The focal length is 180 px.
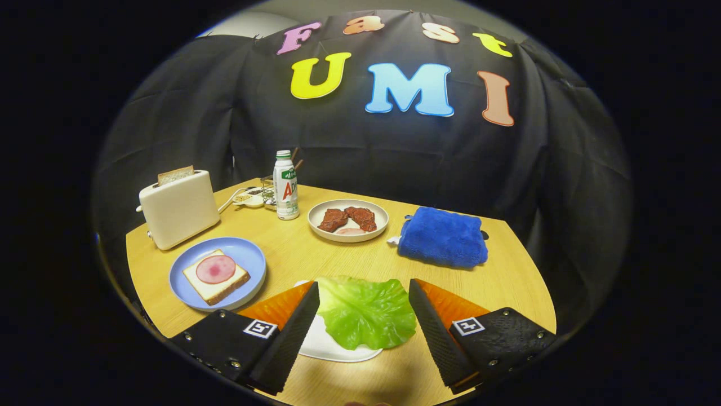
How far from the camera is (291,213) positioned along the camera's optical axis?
0.48 meters

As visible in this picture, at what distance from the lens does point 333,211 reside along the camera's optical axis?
1.669 ft

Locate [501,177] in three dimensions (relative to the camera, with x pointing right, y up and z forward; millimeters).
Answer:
(597, 162, 632)

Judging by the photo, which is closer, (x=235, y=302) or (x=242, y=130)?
(x=235, y=302)

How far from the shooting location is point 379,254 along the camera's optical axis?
36.8 cm

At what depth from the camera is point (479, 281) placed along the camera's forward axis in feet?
0.90

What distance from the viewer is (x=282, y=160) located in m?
0.42

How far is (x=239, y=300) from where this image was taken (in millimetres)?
169

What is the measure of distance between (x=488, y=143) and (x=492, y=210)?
13.56 inches

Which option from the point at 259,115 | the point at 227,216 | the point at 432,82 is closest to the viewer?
the point at 227,216

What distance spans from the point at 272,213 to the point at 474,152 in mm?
782

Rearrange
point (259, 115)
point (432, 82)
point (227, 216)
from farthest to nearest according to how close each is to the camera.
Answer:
point (259, 115) → point (432, 82) → point (227, 216)

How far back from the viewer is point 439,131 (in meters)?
0.61

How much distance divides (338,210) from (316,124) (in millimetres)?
491

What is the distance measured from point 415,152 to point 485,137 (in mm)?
316

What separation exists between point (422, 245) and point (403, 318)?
0.17m

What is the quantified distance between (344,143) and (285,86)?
501 mm

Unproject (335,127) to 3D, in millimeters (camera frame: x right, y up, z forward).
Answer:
(-121, 400, 700)

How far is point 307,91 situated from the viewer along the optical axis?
650mm

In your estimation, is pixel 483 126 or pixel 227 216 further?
pixel 483 126

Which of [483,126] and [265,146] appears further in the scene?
[265,146]

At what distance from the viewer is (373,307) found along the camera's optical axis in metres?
0.20

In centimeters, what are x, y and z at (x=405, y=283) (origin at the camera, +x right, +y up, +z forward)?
(6.9, -14.1, 28.4)
